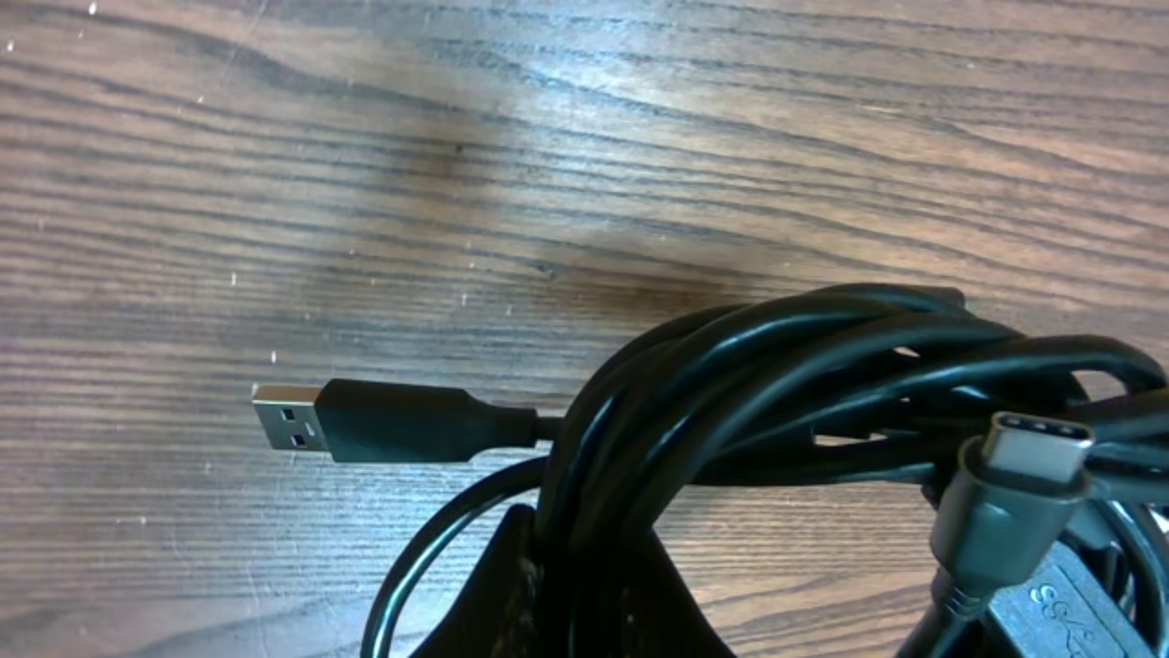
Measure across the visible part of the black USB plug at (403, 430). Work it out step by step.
Physical span ≈ 1.6 cm
Edges: (403, 384), (403, 461)
Span in the image = 461 - 384 = 77 px
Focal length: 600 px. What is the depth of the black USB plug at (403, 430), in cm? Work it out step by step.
Depth = focal length * physical span / span in the image = 600 * 1.6 / 77 = 12.5 cm
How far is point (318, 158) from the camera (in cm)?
14.9
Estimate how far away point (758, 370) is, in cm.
8.5
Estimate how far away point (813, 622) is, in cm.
22.8
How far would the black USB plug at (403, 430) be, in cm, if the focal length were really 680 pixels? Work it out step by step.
Depth = focal length * physical span / span in the image = 680 * 1.6 / 77 = 14.1 cm
